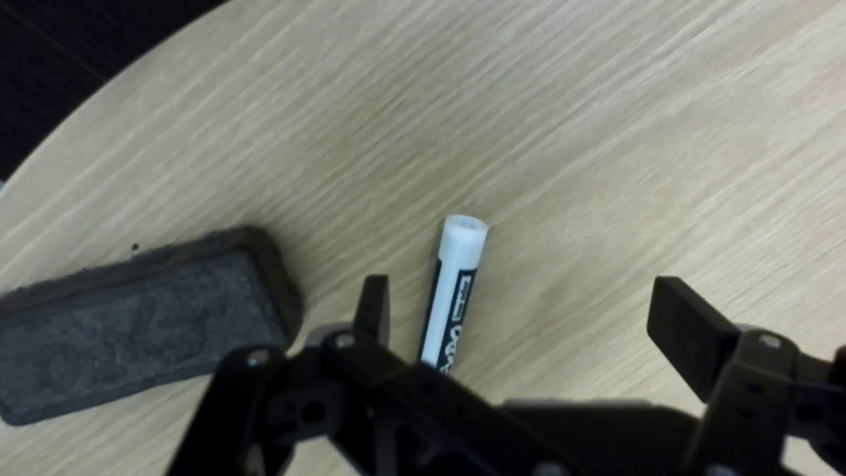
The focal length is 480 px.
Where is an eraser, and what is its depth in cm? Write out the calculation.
Position in the image: (139, 330)
Edges: (123, 261), (158, 385)
Apparent span = √((158 - 123)² + (385 - 261)²) = 129 px
Physical span ≈ 5.1 cm
Distance from the camera = focal length × physical span / apparent span = 480 × 5.1 / 129 = 19.0 cm
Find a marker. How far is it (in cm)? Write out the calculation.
Position in the image: (456, 285)
Edges: (433, 288), (468, 297)
Apparent span = √((468 - 433)² + (297 - 288)²) = 36 px
Physical span ≈ 1.5 cm
Distance from the camera = focal length × physical span / apparent span = 480 × 1.5 / 36 = 20.0 cm
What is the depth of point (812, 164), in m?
0.215
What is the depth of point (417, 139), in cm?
19.7
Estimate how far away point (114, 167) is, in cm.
19.1
